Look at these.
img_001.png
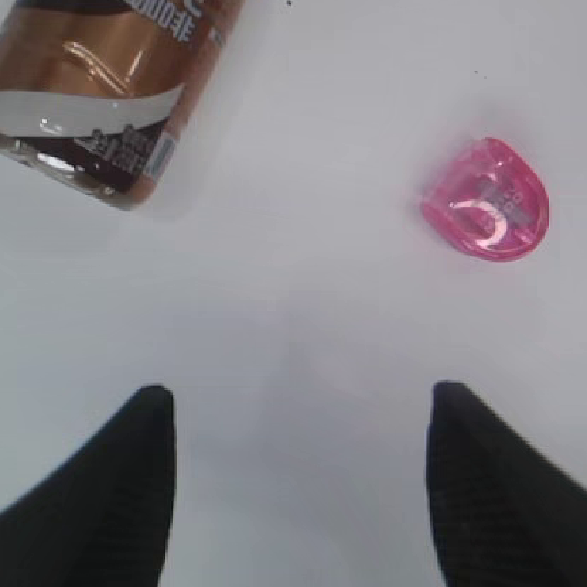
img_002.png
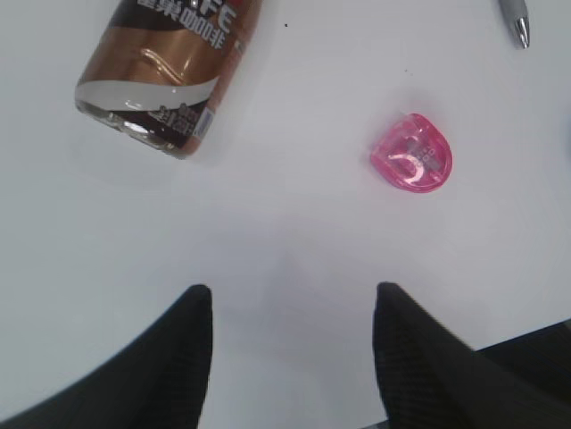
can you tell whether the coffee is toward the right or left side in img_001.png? Left
